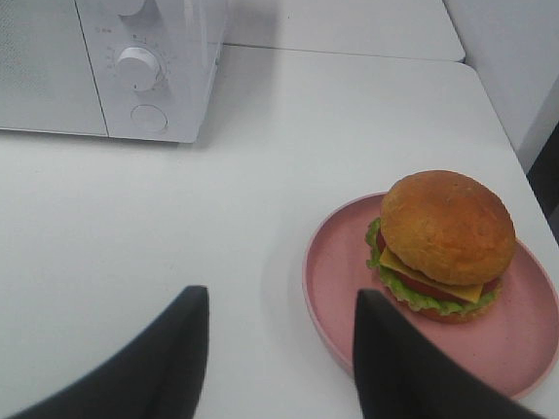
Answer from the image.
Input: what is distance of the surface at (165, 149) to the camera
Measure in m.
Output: 0.531 metres
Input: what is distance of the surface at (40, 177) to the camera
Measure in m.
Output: 0.499 metres
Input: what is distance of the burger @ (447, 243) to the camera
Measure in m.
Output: 0.345 metres
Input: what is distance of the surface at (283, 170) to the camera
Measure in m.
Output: 0.513 metres
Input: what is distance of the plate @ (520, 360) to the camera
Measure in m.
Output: 0.366 metres
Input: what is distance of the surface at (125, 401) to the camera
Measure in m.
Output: 0.074 metres
